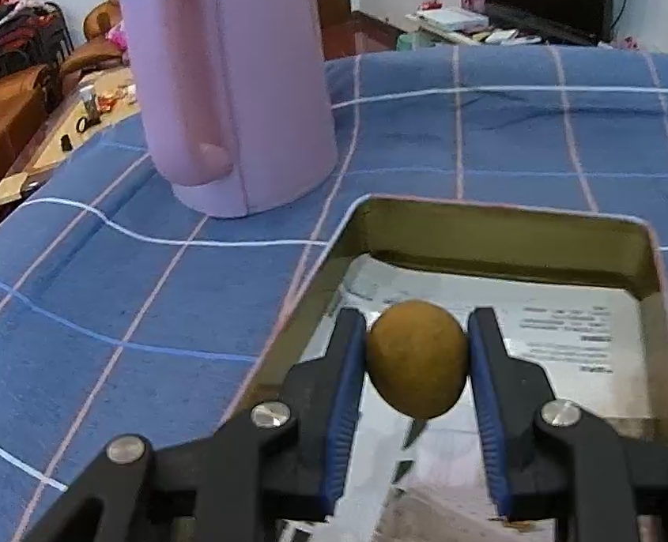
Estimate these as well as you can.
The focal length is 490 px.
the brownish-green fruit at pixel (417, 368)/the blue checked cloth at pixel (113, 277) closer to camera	the brownish-green fruit
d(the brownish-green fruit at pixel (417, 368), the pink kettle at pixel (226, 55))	23.3 centimetres
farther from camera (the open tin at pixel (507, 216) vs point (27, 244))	point (27, 244)
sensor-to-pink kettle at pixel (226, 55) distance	26.6 centimetres
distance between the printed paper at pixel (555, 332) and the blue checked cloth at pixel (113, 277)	26.0 centimetres
